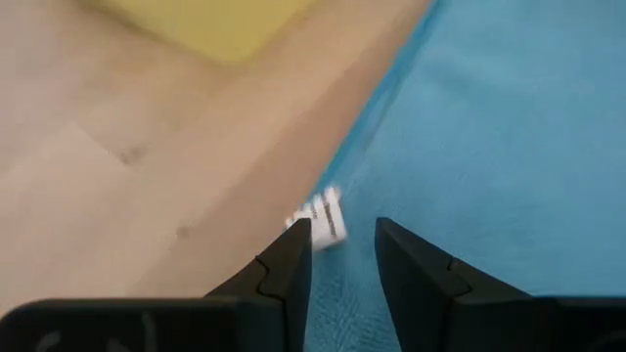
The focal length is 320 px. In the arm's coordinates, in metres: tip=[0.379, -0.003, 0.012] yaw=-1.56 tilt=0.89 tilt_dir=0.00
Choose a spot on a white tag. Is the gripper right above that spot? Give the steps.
White tag: pixel (325, 217)
Spot straight below the gripper: (340, 252)
Offset right in the image ≈ -0.006 m
Offset up in the image ≈ 0.015 m
Image right, in the arm's axes = (cos(yaw), sin(yaw)) = (cos(-1.56), sin(-1.56)) = (0.011, -1.000)
Image up, in the arm's axes = (-sin(yaw), cos(yaw)) = (1.000, 0.011)
Move = offset right × image right + offset up × image up = -0.006 × (0.011, -1.000) + 0.015 × (1.000, 0.011) = (0.015, 0.006) m
Target = tip + move = (0.379, -0.003) + (0.015, 0.006) = (0.394, 0.003) m
Length of the move = √(0.015² + 0.006²) = 0.016 m
Lined up (within 0.02 m)? 0.016 < 0.02, so yes
